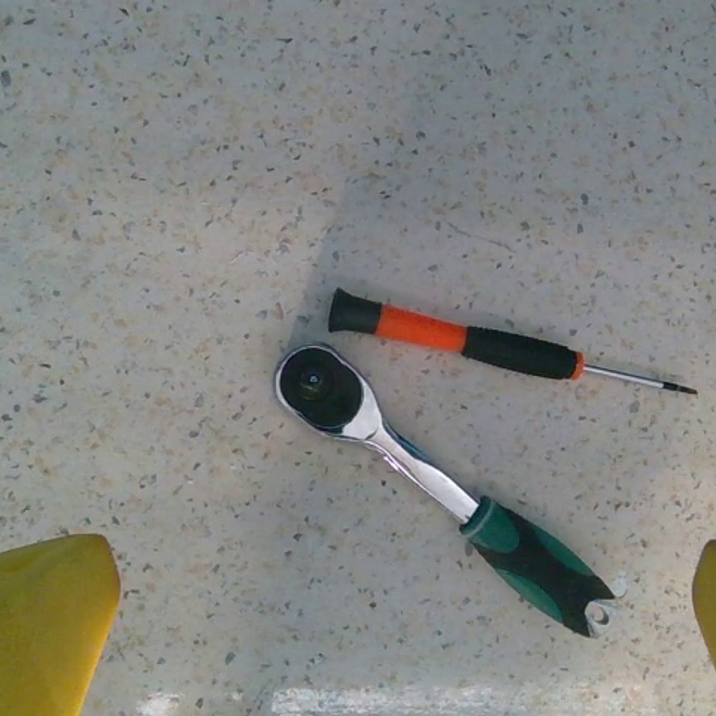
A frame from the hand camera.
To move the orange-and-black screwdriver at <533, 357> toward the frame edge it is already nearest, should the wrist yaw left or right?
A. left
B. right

A. left

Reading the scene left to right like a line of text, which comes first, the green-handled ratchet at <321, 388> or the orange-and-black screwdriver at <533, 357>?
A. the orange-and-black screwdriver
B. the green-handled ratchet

B. the green-handled ratchet

